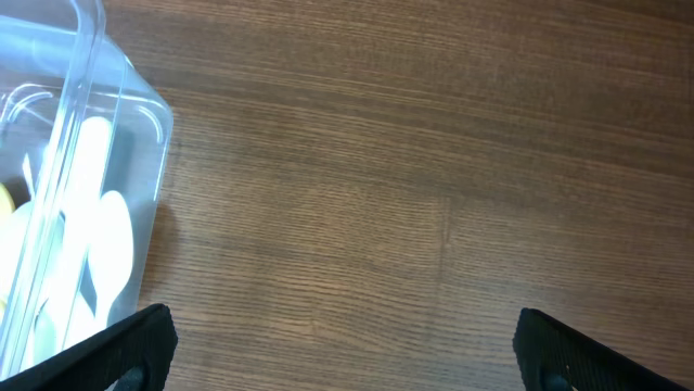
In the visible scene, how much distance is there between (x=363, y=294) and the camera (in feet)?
0.727

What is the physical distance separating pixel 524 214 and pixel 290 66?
187mm

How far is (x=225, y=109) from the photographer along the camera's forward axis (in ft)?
0.768

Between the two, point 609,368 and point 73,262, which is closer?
point 609,368

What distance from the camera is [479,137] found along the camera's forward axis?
0.240 m

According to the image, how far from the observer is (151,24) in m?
0.240

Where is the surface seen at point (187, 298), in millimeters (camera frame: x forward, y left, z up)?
(216, 97, -64)

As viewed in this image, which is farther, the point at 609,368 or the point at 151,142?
the point at 151,142

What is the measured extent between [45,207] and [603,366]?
171 millimetres

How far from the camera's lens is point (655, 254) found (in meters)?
0.235

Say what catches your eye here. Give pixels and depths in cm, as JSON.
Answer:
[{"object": "spoon bin", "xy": [119, 163], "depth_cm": 22.3}]

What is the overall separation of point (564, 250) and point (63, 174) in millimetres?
276

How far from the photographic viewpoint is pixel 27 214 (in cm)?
21.0

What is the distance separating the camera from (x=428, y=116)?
0.240 metres

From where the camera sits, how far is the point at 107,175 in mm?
221

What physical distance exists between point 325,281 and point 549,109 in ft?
0.640

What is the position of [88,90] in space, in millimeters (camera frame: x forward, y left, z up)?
(137, 101, 41)
